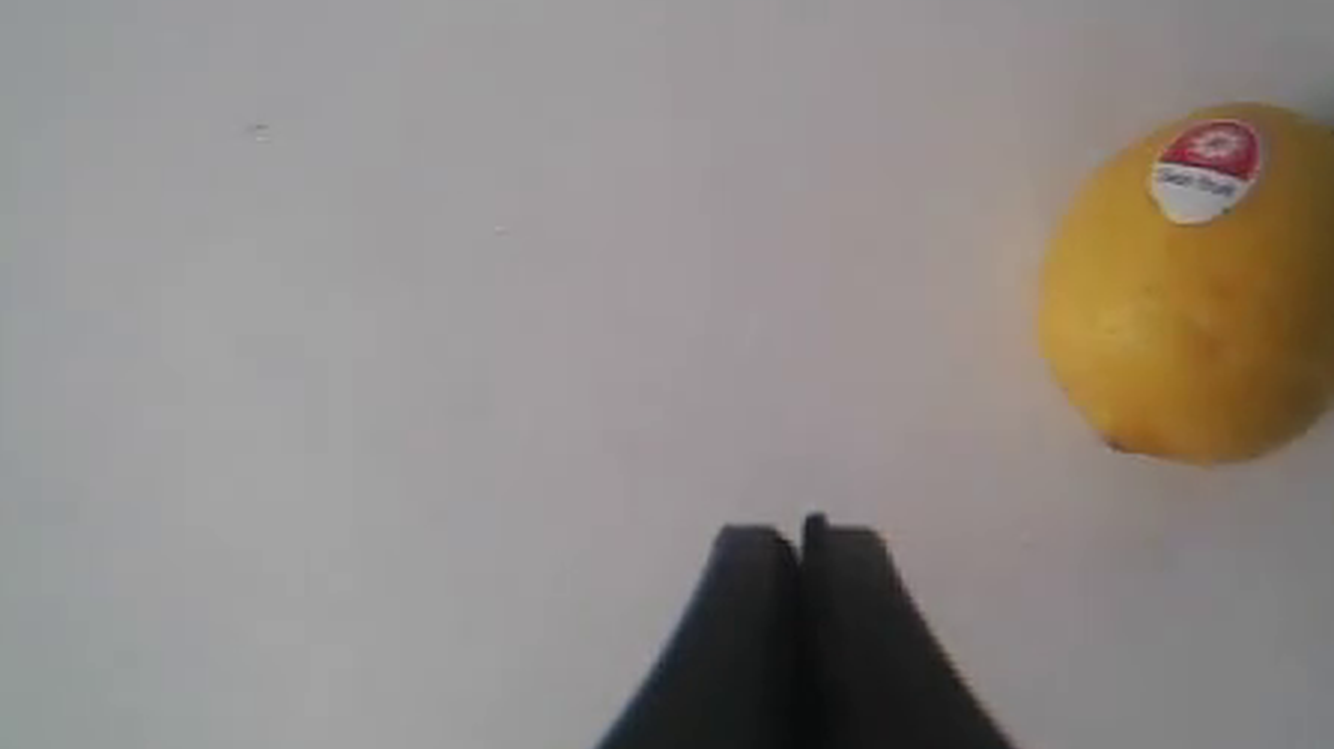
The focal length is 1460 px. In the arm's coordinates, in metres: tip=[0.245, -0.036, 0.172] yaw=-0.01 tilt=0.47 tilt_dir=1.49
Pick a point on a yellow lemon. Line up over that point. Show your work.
Yellow lemon: at (1216, 281)
Spot straight below the gripper: (754, 501)
Error right in the picture ≈ 0.072 m
Error up in the picture ≈ 0.038 m
Picture right, in the arm's axes = (cos(yaw), sin(yaw)) = (cos(-0.01), sin(-0.01)) = (1.000, -0.010)
Picture up, in the arm's axes = (-sin(yaw), cos(yaw)) = (0.010, 1.000)
Move = error right × picture right + error up × picture up = 0.072 × (1.000, -0.010) + 0.038 × (0.010, 1.000) = (0.072, 0.037) m
Goal = tip + move = (0.245, -0.036) + (0.072, 0.037) = (0.317, 0.001) m
Length of the move = √(0.072² + 0.037²) = 0.081 m
Lined up before the move (within 0.02 m)? 0.081 ≥ 0.02, so no
